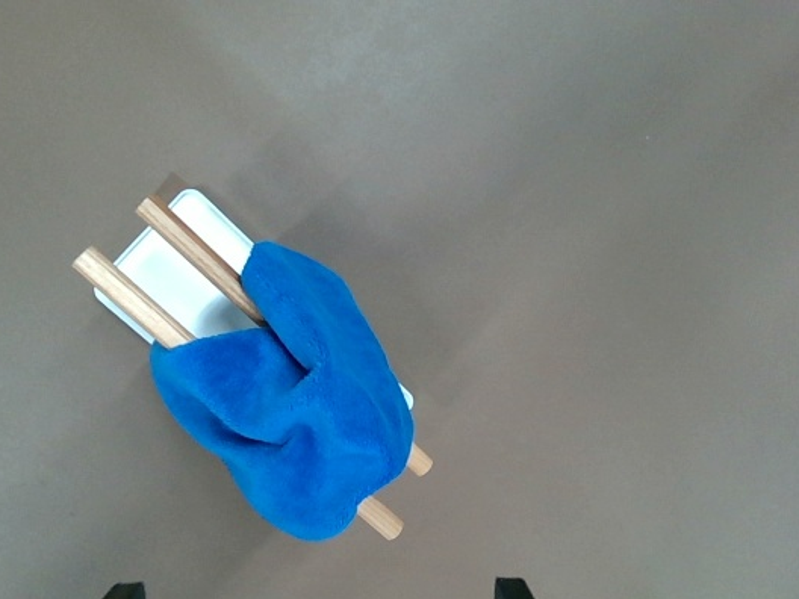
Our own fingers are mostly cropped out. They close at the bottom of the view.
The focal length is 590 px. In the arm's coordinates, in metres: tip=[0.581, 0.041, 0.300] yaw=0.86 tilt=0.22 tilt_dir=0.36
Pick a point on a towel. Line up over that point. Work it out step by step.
Towel: at (288, 400)
Going straight down, the gripper lands at: (287, 439)
Error right in the picture ≈ 0.001 m
Error up in the picture ≈ 0.023 m
Picture right, in the arm's axes = (cos(yaw), sin(yaw)) = (cos(0.86), sin(0.86)) = (0.652, 0.758)
Picture up, in the arm's axes = (-sin(yaw), cos(yaw)) = (-0.758, 0.652)
Move = error right × picture right + error up × picture up = 0.001 × (0.652, 0.758) + 0.023 × (-0.758, 0.652) = (-0.017, 0.016) m
Target = tip + move = (0.581, 0.041) + (-0.017, 0.016) = (0.564, 0.057) m
Distance to move = √((-0.017)² + 0.016²) = 0.023 m
Lined up before the move (within 0.02 m)? 0.023 ≥ 0.02, so no
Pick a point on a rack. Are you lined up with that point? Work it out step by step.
Rack: at (197, 244)
Going straight down, the gripper lands at: (287, 439)
Error right in the picture ≈ -0.042 m
Error up in the picture ≈ 0.100 m
Picture right, in the arm's axes = (cos(yaw), sin(yaw)) = (cos(0.86), sin(0.86)) = (0.652, 0.758)
Picture up, in the arm's axes = (-sin(yaw), cos(yaw)) = (-0.758, 0.652)
Move = error right × picture right + error up × picture up = -0.042 × (0.652, 0.758) + 0.100 × (-0.758, 0.652) = (-0.103, 0.033) m
Target = tip + move = (0.581, 0.041) + (-0.103, 0.033) = (0.478, 0.074) m
Distance to move = √((-0.103)² + 0.033²) = 0.108 m
Lined up (within 0.02 m)? 0.108 ≥ 0.02, so no
